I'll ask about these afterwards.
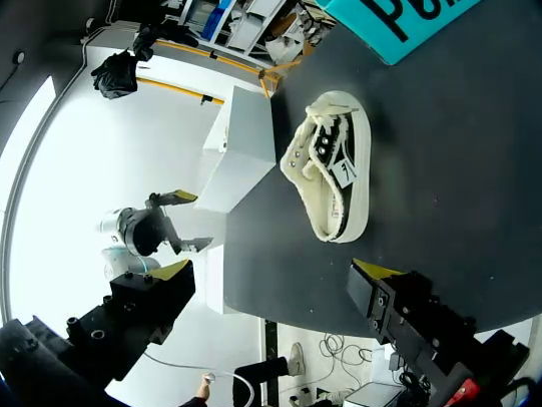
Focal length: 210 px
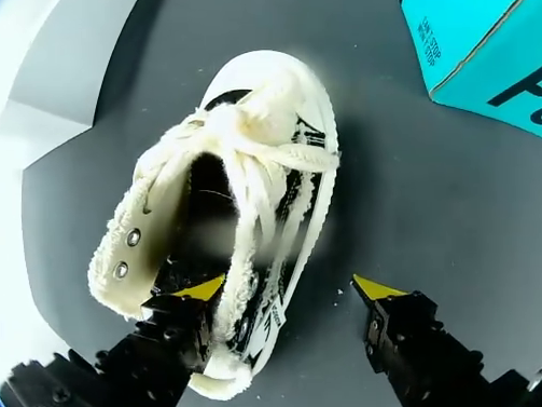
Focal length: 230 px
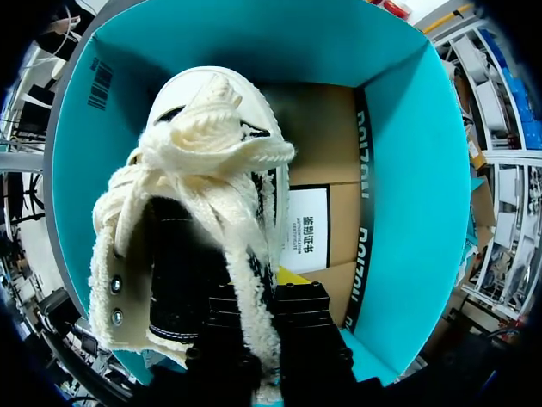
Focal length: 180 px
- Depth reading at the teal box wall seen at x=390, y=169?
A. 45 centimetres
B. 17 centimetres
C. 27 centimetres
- B
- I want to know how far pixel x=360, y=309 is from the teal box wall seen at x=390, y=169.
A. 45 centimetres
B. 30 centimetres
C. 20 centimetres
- C
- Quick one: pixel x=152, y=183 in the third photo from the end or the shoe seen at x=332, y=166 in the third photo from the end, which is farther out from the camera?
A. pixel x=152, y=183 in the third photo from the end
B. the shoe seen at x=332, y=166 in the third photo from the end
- A
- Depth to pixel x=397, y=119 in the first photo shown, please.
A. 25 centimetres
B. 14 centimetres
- A
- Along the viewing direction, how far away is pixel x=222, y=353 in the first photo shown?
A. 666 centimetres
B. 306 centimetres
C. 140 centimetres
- C
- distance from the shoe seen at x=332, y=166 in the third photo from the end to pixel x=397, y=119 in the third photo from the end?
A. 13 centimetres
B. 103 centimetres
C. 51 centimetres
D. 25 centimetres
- A
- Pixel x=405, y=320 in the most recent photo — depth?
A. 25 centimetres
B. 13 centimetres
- B
